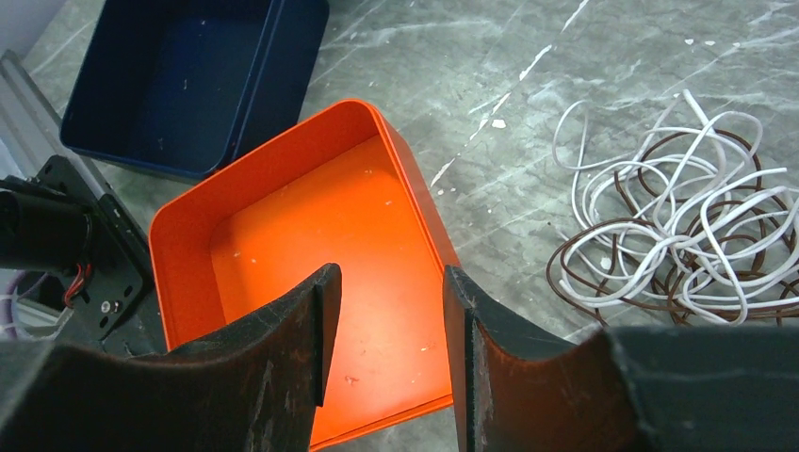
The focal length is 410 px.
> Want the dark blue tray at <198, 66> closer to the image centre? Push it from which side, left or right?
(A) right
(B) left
(B) left
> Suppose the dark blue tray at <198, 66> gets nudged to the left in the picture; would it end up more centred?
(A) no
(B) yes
(A) no
